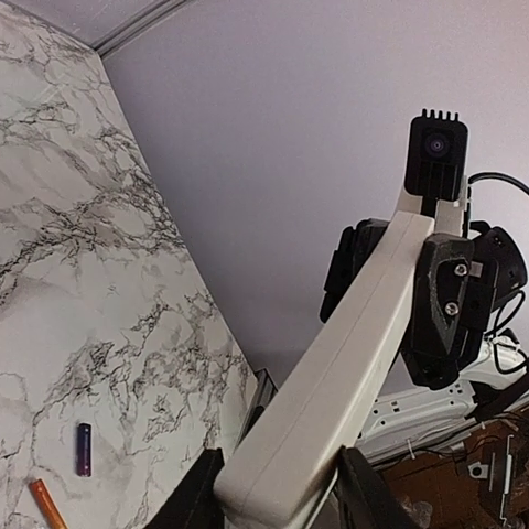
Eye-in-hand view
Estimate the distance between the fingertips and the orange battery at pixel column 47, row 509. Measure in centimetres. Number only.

20.4

